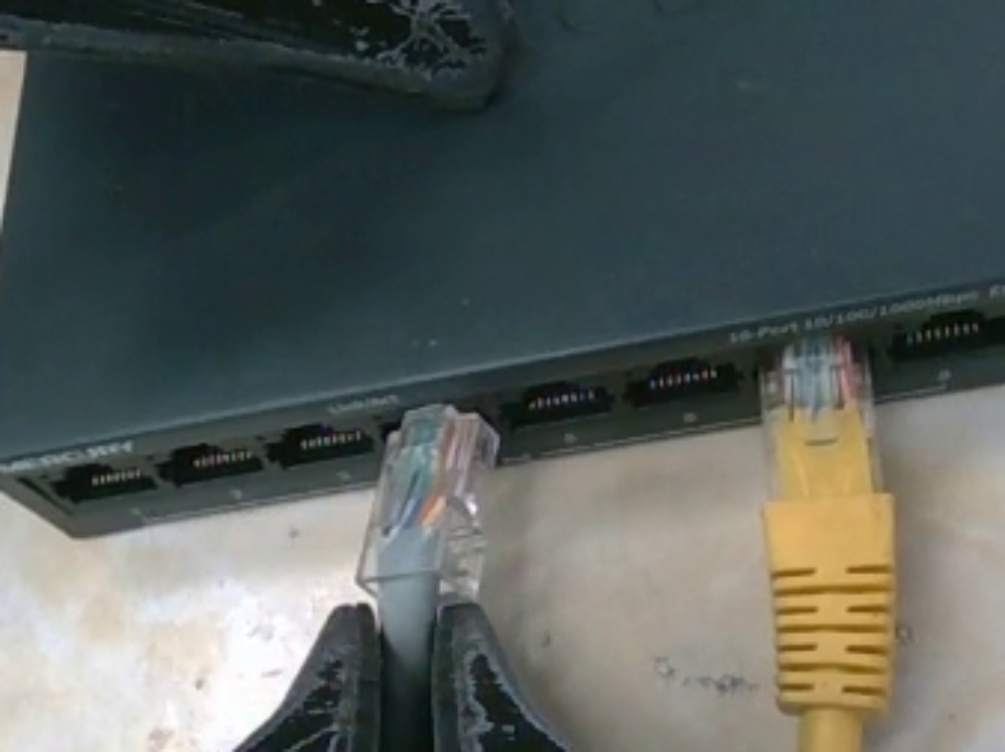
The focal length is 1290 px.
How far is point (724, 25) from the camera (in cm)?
14.9
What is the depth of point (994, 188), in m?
0.131
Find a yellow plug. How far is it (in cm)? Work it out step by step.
Pixel: (828, 521)
Endpoints: (773, 622), (892, 619)
Span in pixels = √((892 − 773)² + (622 − 619)²) = 119 px
Physical span ≈ 1.2 cm
Depth = focal length × physical span ÷ span in pixels = 1290 × 1.2 ÷ 119 = 13.0 cm
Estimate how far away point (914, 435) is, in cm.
14.9
